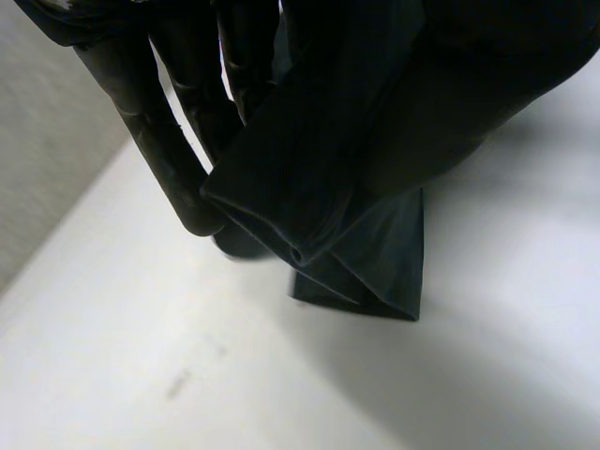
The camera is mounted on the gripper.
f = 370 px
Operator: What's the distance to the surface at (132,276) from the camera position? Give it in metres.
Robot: 0.444
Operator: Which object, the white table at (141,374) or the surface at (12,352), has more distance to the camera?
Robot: surface at (12,352)
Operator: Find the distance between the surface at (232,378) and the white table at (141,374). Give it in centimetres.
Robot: 11.7
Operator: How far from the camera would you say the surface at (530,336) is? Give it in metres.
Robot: 0.193
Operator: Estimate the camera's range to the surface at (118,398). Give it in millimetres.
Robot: 340
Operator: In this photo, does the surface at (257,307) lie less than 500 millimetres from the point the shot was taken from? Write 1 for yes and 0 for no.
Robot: 1
